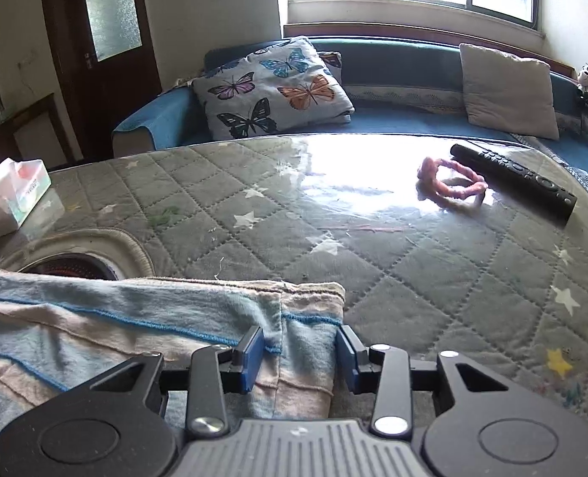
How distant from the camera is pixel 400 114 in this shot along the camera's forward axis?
4.629ft

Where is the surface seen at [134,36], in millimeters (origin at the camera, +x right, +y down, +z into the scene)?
(-1133, -1459, 1688)

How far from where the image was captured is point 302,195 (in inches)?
11.39

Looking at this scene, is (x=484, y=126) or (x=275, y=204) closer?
(x=275, y=204)

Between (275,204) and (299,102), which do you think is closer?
(275,204)

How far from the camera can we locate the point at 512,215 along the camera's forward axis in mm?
245

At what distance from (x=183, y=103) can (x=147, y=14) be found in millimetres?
842

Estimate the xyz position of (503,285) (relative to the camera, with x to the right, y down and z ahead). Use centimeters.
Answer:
(14.9, 3.2, 18.6)

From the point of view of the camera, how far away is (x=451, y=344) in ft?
0.521

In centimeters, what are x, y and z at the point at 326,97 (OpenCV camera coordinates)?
(13.3, -60.0, 123.4)

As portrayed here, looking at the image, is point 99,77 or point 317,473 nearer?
point 317,473

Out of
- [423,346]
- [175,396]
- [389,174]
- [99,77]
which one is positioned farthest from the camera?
[99,77]

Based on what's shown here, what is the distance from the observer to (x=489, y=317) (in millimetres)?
168

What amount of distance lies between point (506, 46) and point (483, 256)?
7.850 feet

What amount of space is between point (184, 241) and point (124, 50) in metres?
2.361

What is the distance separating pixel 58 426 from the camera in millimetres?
41

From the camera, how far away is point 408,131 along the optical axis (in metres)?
1.242

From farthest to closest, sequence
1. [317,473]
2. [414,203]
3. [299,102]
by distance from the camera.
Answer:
1. [299,102]
2. [414,203]
3. [317,473]

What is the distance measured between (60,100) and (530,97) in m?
3.040

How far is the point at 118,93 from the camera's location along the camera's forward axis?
5.966 ft

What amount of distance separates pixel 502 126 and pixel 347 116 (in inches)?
33.09

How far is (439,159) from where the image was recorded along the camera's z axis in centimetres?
29.1

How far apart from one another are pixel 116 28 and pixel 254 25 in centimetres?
117.3
